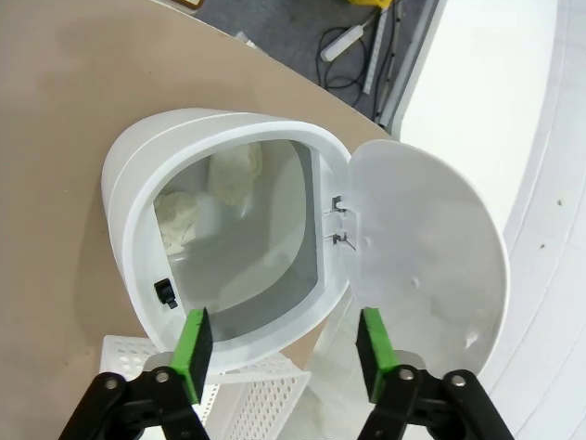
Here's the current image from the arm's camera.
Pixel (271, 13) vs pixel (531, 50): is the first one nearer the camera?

no

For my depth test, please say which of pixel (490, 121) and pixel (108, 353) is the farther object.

pixel (490, 121)

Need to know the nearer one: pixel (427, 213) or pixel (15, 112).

pixel (427, 213)

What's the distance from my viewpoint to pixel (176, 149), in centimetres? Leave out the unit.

12.6

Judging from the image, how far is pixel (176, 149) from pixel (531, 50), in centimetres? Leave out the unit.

91.8

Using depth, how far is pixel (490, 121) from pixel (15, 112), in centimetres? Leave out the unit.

71.1

